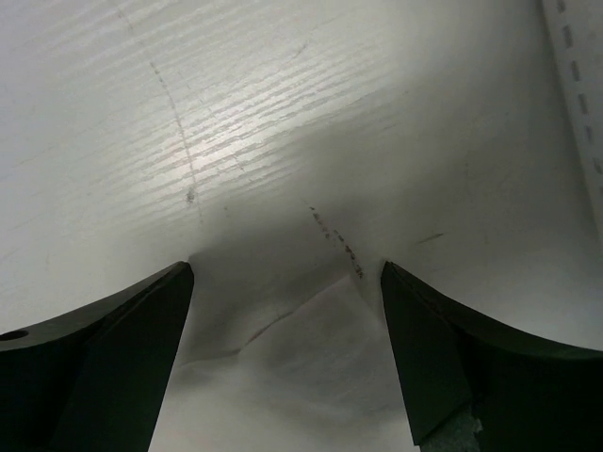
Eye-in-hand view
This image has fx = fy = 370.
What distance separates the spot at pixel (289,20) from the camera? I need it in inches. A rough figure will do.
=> 5 inches.
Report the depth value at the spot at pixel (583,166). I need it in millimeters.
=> 138 millimeters or so.
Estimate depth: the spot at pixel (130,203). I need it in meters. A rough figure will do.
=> 0.14 meters.
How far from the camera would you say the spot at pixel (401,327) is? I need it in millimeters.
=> Around 122 millimeters.
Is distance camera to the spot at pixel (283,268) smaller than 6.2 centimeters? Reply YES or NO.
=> NO
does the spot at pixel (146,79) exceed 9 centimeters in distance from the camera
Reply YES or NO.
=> YES
